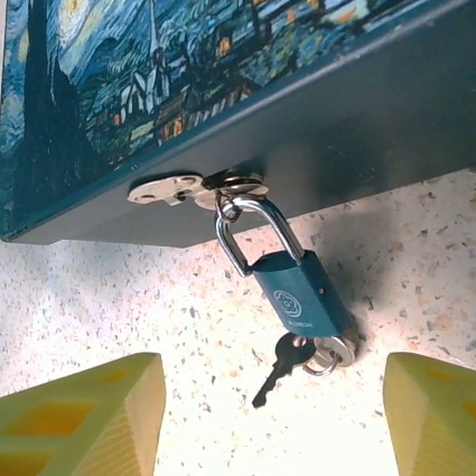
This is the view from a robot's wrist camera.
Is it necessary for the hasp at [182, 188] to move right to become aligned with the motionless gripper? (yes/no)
Yes.
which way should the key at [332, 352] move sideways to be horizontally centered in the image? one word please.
Left.
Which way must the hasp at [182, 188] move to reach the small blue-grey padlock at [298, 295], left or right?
Right.
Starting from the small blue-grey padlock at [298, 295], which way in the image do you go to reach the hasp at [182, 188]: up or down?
Up.
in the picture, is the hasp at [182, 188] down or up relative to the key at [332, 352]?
Up.
